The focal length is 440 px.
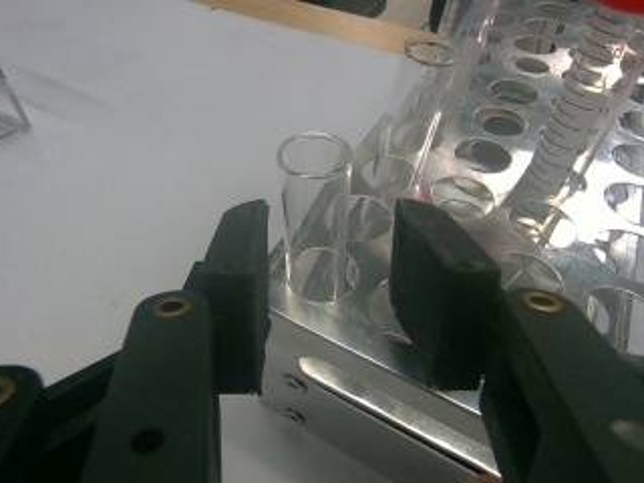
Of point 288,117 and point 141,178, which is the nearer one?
point 141,178

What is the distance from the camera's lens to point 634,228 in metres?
0.130

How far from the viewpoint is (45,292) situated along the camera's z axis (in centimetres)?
19.2

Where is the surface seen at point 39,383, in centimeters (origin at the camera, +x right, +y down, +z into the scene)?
(-3.8, 1.9, 5.6)

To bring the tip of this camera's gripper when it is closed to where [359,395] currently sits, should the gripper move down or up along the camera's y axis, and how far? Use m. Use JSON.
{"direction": "down", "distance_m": 0.035}

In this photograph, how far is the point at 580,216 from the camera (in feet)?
0.418

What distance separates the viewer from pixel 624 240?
0.414ft

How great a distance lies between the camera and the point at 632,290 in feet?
0.334

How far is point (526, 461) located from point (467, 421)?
0.087ft

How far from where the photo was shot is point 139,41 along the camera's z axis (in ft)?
1.170

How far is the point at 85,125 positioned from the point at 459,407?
283mm

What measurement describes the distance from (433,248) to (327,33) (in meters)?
0.391

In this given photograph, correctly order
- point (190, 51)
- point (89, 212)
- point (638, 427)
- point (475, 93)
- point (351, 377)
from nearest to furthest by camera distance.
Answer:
point (638, 427) → point (351, 377) → point (475, 93) → point (89, 212) → point (190, 51)

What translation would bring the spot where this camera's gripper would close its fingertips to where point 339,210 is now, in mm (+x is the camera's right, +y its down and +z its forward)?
(0, -13, -25)

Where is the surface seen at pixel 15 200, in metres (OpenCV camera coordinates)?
(-0.168, -0.023, 0.230)

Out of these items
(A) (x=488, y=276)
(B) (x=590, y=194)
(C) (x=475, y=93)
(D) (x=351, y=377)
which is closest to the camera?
(A) (x=488, y=276)

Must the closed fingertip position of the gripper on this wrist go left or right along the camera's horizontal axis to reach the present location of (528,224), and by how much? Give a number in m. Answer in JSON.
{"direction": "right", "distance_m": 0.052}

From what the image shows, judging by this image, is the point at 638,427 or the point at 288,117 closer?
the point at 638,427

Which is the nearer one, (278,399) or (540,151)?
(540,151)

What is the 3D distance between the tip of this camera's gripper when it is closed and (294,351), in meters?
0.025

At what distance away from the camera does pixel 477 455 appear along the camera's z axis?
9.7 centimetres

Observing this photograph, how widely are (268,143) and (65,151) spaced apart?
0.407 ft

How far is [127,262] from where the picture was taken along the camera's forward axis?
0.206m

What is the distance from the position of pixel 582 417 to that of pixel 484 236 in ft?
0.231

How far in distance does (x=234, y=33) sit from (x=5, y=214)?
24.0cm

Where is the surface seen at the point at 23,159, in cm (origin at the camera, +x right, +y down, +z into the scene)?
(-17.9, -4.9, 25.2)

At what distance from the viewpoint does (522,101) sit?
0.584 feet
